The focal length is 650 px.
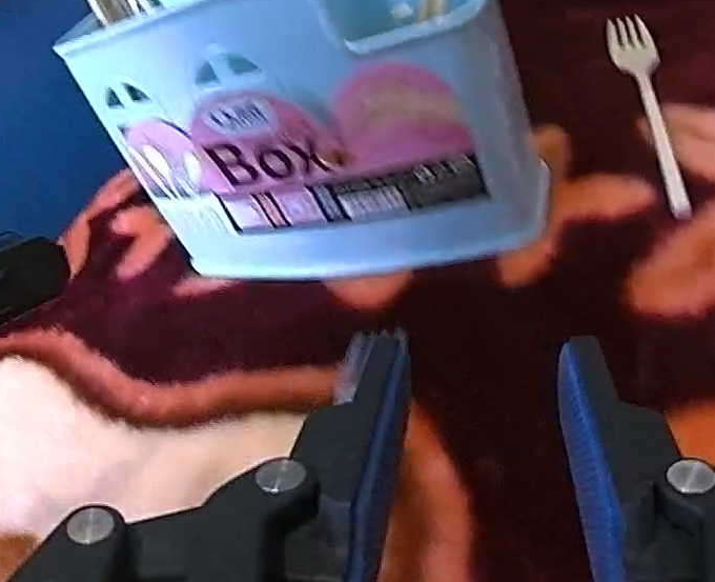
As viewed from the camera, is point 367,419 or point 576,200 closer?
point 367,419

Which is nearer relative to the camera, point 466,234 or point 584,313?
point 584,313

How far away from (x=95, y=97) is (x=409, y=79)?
15.3 cm

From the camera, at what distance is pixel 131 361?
0.303m

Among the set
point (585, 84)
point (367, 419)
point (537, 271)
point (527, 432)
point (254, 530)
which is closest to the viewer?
point (254, 530)

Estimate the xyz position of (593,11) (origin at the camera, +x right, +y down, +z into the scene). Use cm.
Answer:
(15.2, -18.3, 37.3)

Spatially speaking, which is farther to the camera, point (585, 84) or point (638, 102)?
point (585, 84)

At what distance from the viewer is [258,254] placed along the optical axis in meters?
0.311

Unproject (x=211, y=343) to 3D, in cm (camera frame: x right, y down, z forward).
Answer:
(-6.7, 2.5, 29.0)

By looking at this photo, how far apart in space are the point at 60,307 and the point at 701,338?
342 mm

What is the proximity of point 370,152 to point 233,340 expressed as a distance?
0.346ft

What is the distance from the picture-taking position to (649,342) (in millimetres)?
200

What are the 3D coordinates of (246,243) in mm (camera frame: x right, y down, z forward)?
(-54, -22, 308)

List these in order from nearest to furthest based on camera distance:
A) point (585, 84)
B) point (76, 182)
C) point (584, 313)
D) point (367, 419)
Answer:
point (367, 419), point (584, 313), point (585, 84), point (76, 182)

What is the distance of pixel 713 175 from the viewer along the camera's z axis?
0.241 m

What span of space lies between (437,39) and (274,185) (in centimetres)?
9.9

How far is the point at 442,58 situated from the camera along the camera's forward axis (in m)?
0.210

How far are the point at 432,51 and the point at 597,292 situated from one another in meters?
0.106

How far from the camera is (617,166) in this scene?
27.0 centimetres

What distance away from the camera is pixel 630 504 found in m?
0.076

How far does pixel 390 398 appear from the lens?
10.5cm

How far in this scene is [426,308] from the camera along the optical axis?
0.840 feet

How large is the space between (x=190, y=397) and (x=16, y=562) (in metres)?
0.118
